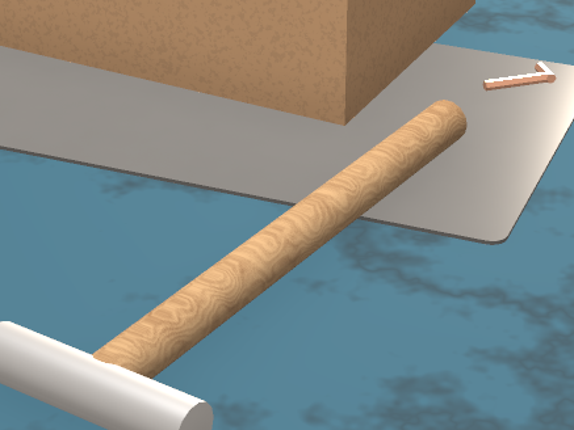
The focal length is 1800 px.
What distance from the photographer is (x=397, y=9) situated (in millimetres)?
1063

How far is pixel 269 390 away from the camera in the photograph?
31.88 inches

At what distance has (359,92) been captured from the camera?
103.9 centimetres

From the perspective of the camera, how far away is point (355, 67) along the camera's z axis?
3.364 feet

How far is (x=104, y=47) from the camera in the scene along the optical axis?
1.088 meters

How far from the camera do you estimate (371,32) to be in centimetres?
103.4

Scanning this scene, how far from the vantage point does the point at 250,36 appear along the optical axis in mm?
1034
